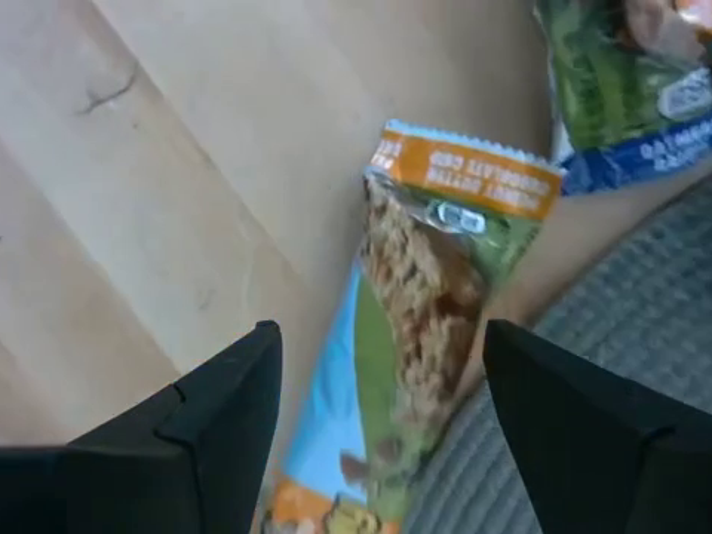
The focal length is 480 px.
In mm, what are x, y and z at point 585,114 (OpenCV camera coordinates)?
(48, -32, 101)

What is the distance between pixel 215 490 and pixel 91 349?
10.3 centimetres

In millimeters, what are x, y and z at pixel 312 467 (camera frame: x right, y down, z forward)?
(-11, 50, 119)

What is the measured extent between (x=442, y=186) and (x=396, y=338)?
0.036 metres

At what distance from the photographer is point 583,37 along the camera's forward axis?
0.315 feet

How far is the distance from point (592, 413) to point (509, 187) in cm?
5.3

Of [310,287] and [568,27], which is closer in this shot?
[568,27]

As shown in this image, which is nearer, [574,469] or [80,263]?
[574,469]

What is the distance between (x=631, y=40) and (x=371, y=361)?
85 mm

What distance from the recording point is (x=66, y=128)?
0.139 meters

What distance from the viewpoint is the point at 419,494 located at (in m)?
0.134

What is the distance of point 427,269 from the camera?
0.347ft

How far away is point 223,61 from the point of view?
5.01 inches

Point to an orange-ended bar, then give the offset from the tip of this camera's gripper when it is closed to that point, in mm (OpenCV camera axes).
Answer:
(433, 282), offset (8, -15, -4)

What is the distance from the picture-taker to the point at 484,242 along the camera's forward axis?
4.18 inches

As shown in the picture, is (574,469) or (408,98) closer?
(574,469)

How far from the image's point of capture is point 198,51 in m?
0.128

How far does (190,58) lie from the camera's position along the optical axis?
0.129 meters
